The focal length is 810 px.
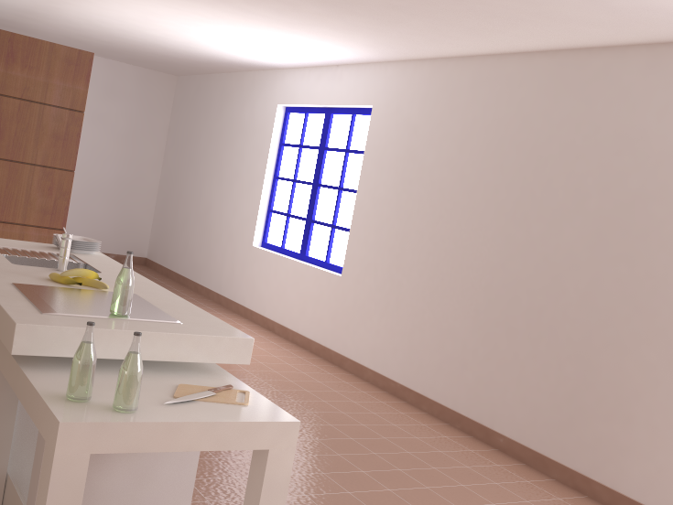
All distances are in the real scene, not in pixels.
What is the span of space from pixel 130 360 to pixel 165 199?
8309mm

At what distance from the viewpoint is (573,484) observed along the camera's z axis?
4477 millimetres

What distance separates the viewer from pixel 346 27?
5529mm

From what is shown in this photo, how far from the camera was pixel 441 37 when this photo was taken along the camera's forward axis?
5.26 m

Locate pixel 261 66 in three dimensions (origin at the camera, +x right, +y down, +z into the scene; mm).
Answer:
(-752, -1873, 8193)

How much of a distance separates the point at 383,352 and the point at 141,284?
2.73m

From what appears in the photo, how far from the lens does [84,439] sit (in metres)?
2.22

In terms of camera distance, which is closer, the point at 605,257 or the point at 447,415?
the point at 605,257

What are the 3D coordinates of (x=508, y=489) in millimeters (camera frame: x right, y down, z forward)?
(912, 1258, 4269)

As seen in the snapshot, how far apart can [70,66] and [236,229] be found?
3.38 metres

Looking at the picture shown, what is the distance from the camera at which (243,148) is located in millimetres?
8663

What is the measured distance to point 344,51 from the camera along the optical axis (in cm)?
645

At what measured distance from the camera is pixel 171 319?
3.03m

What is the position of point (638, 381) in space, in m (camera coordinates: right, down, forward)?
(1.59, 0.68, 4.21)

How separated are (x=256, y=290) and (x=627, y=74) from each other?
176 inches

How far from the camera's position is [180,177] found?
10.1 m

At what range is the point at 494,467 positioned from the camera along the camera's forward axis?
182 inches

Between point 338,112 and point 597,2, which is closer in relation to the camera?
point 597,2

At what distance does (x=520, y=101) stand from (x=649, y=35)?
1.10 meters

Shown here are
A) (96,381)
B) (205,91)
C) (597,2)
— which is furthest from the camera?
(205,91)

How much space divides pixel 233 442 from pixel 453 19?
3.13 metres

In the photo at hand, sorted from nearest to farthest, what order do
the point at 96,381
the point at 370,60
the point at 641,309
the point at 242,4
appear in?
the point at 96,381 → the point at 641,309 → the point at 242,4 → the point at 370,60

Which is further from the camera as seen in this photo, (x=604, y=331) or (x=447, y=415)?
(x=447, y=415)
